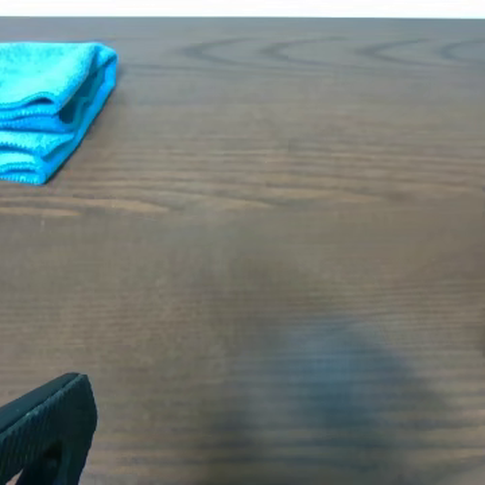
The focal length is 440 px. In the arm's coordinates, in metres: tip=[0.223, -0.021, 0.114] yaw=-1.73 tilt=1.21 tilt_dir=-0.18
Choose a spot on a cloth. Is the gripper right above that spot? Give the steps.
Cloth: at (20, 100)
Where the gripper would land: below the image
Offset right in the image ≈ -0.189 m
Offset up in the image ≈ 0.242 m
Image right, in the arm's axes = (cos(yaw), sin(yaw)) = (cos(-1.73), sin(-1.73)) = (-0.159, -0.987)
Image up, in the arm's axes = (-sin(yaw), cos(yaw)) = (0.987, -0.159)
Move = offset right × image right + offset up × image up = -0.189 × (-0.159, -0.987) + 0.242 × (0.987, -0.159) = (0.269, 0.148) m
Goal = tip + move = (0.223, -0.021) + (0.269, 0.148) = (0.492, 0.127) m
Length of the move = √(0.269² + 0.148²) = 0.307 m
Lined up (within 0.02 m)? 0.307 ≥ 0.02, so no
